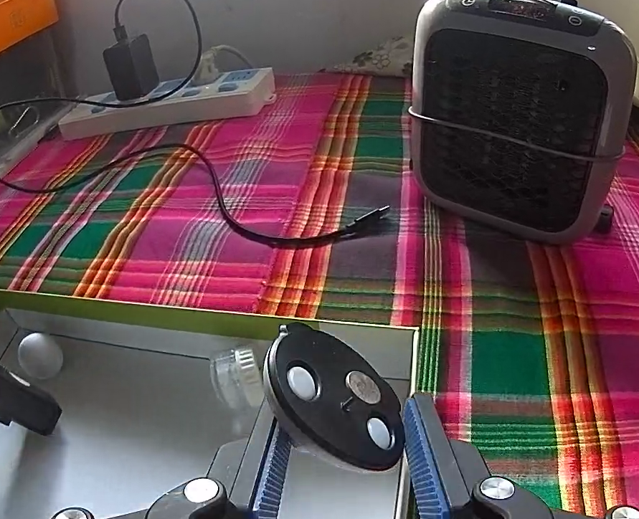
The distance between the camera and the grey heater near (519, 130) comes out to 19.5 cm.
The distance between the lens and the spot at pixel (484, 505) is 6.8 cm.
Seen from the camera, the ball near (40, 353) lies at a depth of 18.7 cm.
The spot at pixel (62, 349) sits 21.1 cm from the camera.
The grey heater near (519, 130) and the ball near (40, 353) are 26.3 cm apart.
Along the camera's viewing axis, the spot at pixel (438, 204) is 25.6 cm out.
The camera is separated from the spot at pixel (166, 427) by 17.2 cm.
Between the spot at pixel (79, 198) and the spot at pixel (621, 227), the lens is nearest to the spot at pixel (621, 227).
